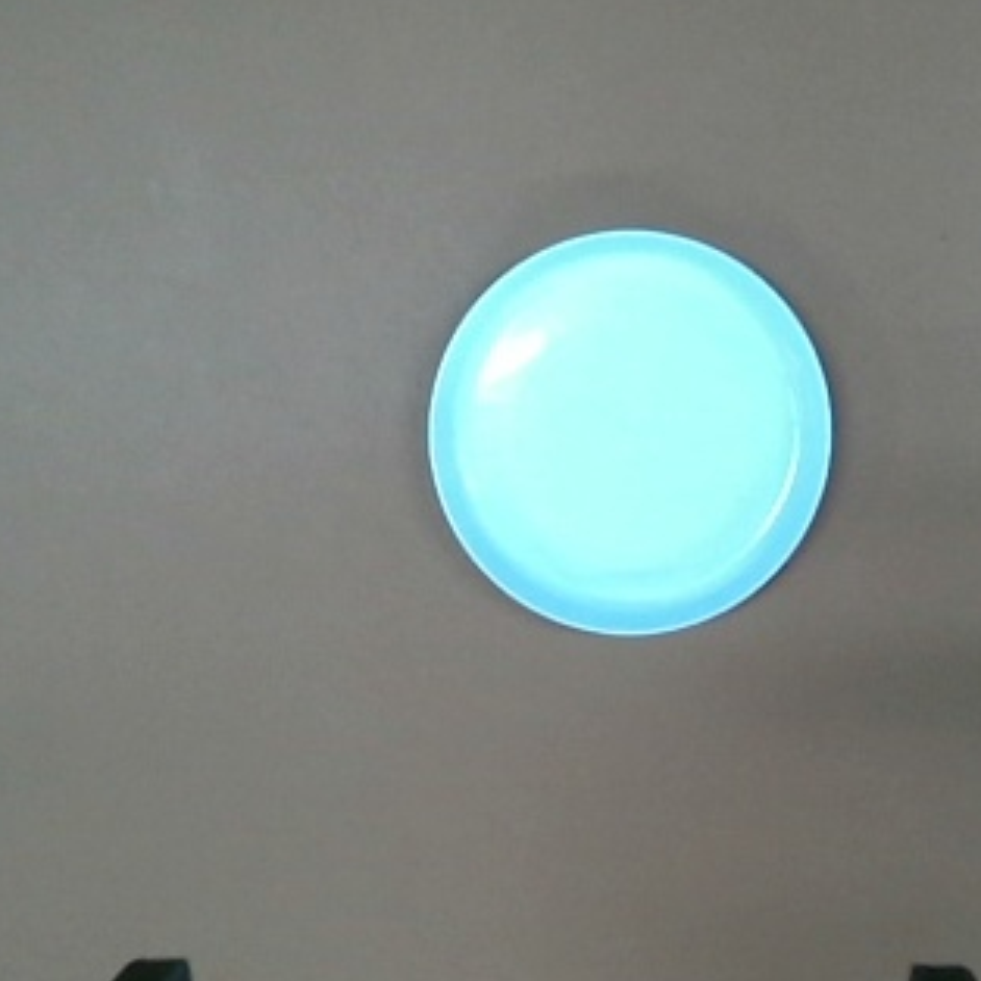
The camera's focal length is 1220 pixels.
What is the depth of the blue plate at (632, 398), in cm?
56.4
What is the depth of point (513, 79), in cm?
55.6
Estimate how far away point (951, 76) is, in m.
0.55
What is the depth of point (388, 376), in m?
0.58
